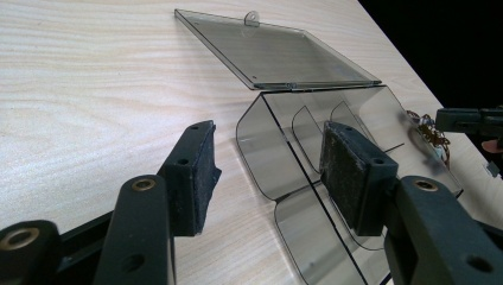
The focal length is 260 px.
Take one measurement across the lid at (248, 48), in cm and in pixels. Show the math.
Physical size ~ 14.6 cm
Opposite edges: (184, 24), (348, 86)
Size in the image = sqrt((348 - 184)**2 + (86 - 24)**2) = 175 px
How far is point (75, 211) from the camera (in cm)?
11.8
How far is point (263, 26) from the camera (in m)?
0.29
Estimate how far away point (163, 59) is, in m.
0.19
